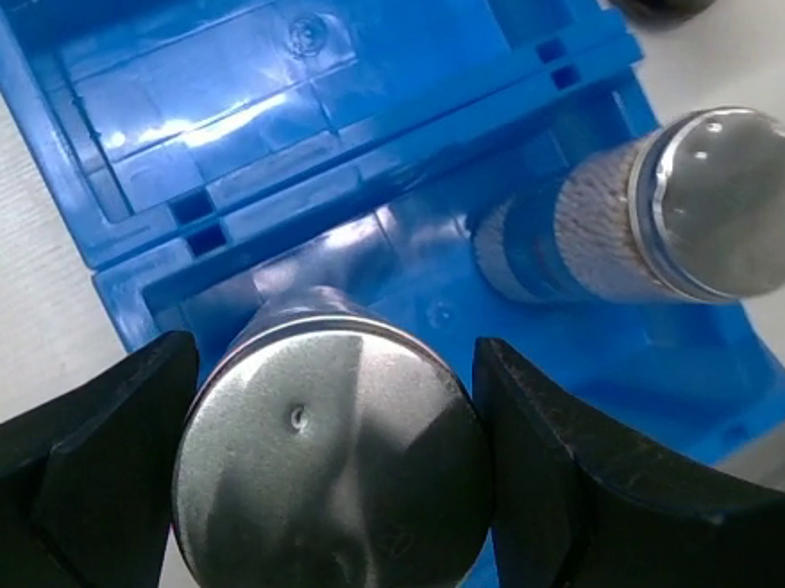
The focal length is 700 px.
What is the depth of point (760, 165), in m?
0.206
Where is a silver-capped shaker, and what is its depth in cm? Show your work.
Pixel: (333, 490)
Endpoints: (198, 395), (465, 572)
Size in the image = sqrt((465 - 198)^2 + (572 - 395)^2) = 320 px
True size ≈ 5.6 cm
Depth = focal length * true size / size in the image = 700 * 5.6 / 320 = 12.2 cm
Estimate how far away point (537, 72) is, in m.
0.241
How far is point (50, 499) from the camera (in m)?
0.082
